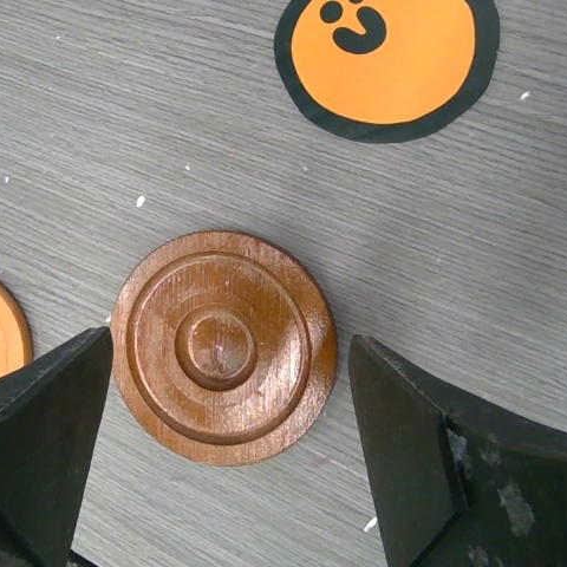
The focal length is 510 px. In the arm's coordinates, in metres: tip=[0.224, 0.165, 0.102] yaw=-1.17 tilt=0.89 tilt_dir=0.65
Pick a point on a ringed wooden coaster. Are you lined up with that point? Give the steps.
Ringed wooden coaster: pixel (223, 333)
Spot straight below the gripper: (281, 320)
Gap right in the picture: about -0.028 m
Gap up in the picture: about -0.007 m
Picture right, in the arm's axes = (cos(yaw), sin(yaw)) = (cos(-1.17), sin(-1.17)) = (0.390, -0.921)
Picture up, in the arm's axes = (-sin(yaw), cos(yaw)) = (0.921, 0.390)
Move = gap right * picture right + gap up * picture up = -0.028 * (0.390, -0.921) + (-0.007) * (0.921, 0.390) = (-0.017, 0.023) m
Goal = tip + move = (0.224, 0.165) + (-0.017, 0.023) = (0.207, 0.188) m
Length of the move = sqrt((-0.017)^2 + 0.023^2) = 0.029 m
Lined up (within 0.02 m)? 0.029 >= 0.02, so no
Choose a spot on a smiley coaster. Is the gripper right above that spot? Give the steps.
Smiley coaster: pixel (384, 62)
Spot straight below the gripper: (281, 320)
Gap right in the picture: about 0.042 m
Gap up in the picture: about 0.110 m
Picture right, in the arm's axes = (cos(yaw), sin(yaw)) = (cos(-1.17), sin(-1.17)) = (0.390, -0.921)
Picture up, in the arm's axes = (-sin(yaw), cos(yaw)) = (0.921, 0.390)
Move = gap right * picture right + gap up * picture up = 0.042 * (0.390, -0.921) + 0.110 * (0.921, 0.390) = (0.118, 0.004) m
Goal = tip + move = (0.224, 0.165) + (0.118, 0.004) = (0.342, 0.169) m
Length of the move = sqrt(0.118^2 + 0.004^2) = 0.118 m
Lined up (within 0.02 m)? 0.118 >= 0.02, so no
